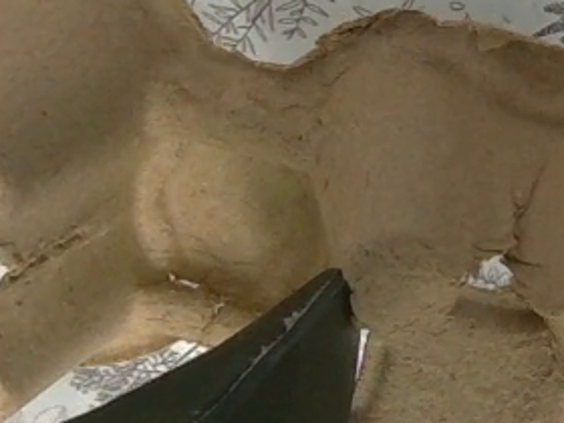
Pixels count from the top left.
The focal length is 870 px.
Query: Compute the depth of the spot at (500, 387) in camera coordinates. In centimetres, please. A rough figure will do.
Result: 14 centimetres
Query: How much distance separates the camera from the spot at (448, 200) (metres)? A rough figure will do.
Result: 0.13 metres
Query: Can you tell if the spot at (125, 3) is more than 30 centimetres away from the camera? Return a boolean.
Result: false
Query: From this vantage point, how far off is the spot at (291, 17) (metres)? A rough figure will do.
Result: 0.25 metres
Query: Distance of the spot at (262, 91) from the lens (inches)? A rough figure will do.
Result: 6 inches
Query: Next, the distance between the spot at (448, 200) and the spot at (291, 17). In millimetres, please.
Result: 128 millimetres
